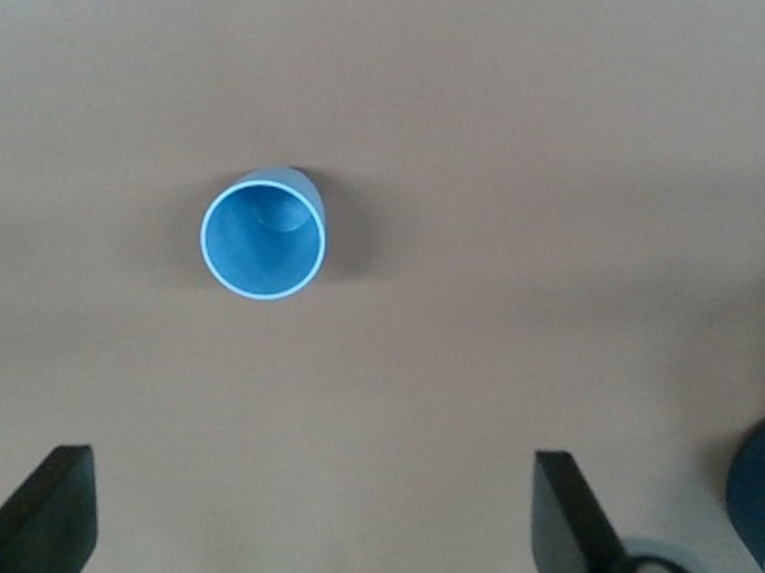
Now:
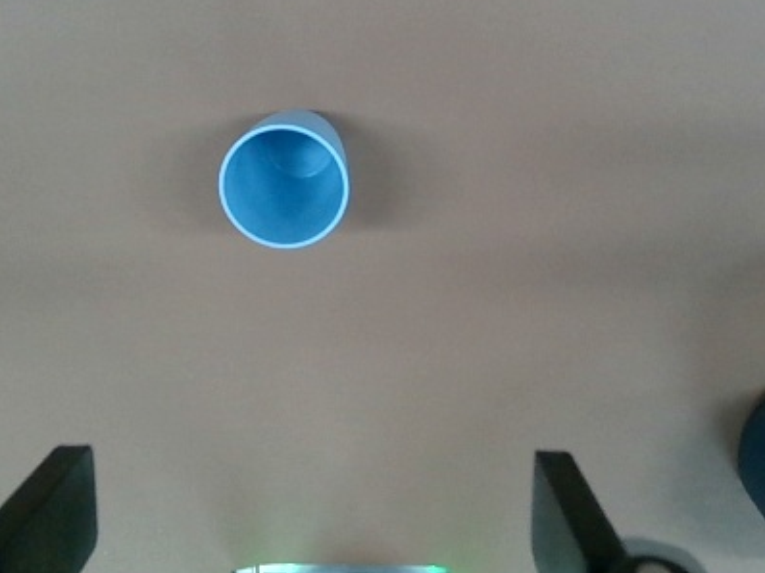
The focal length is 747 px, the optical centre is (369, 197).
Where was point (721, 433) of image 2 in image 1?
[708, 473]
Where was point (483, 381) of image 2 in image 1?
[468, 428]
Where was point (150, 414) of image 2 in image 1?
[141, 470]
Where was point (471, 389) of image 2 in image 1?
[457, 436]
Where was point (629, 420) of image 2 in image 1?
[615, 463]
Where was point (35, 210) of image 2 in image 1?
[27, 270]
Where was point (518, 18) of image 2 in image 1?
[485, 74]
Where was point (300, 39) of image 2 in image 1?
[279, 99]
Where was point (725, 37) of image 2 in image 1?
[683, 86]
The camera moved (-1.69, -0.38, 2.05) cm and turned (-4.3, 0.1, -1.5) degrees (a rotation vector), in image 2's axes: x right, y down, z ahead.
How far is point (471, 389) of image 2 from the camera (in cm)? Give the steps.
In image 1: (457, 436)
Lens distortion: small
Without the rotation = (457, 436) rotated by (4.3, -0.1, 1.5) degrees = (448, 378)
Parallax in x = 448 - 471 = -23 px
Pixels from centre = 448 - 369 = 79 px
Depth = (focal length * move right - pixels from centre * move ahead) / parallax = (747 * (-1.69) - 79 * 2.05) / (-23) = (-1262.43 - 161.95) / (-23) = -1424.38 / (-23) = 61.9 cm
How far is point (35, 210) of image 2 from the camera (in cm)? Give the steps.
In image 1: (27, 270)
Lens distortion: small
Without the rotation = (27, 270) rotated by (4.3, -0.1, 1.5) degrees = (26, 205)
Parallax in x = 26 - 35 = -9 px, too small to triangulate
Depth ≈ 56.9 cm
